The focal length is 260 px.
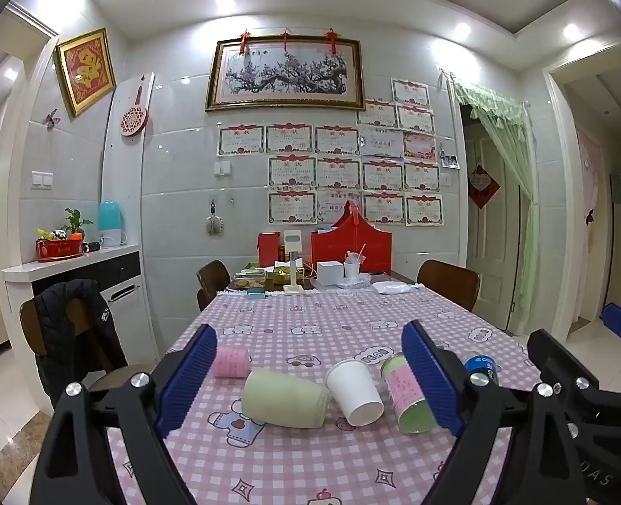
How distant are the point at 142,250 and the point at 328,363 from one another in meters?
1.440

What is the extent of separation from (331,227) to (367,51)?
1.248 metres

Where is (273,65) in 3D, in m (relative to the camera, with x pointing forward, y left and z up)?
(1.306, 0.224, 1.159)

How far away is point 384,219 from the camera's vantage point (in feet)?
4.902

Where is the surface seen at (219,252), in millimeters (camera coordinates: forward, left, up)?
(1440, 524, 2)

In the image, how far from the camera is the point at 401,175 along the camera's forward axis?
1.469m

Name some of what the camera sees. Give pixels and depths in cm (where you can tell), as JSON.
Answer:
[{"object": "small lamp stand", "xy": [293, 264], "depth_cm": 98.0}, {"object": "black jacket", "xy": [69, 326]}, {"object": "pale green cup", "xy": [285, 400], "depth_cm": 28.9}, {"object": "pink-and-green cup", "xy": [408, 395], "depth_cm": 28.2}, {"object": "white box", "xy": [330, 273], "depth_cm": 108.7}, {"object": "white paper cup", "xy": [355, 391], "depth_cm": 31.3}]

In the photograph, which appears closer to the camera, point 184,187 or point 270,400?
point 270,400

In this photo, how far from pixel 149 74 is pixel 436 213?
2.145 meters

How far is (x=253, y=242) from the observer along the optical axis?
144.9cm

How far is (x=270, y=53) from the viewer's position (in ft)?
4.231

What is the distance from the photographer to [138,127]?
3.993ft

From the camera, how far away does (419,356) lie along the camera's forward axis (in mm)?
92

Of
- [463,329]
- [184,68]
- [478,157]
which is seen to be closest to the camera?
[463,329]

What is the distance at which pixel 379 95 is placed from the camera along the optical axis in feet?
4.574

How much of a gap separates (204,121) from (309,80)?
67.8 cm

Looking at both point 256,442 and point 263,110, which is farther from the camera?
point 263,110

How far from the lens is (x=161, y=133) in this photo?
131.4cm
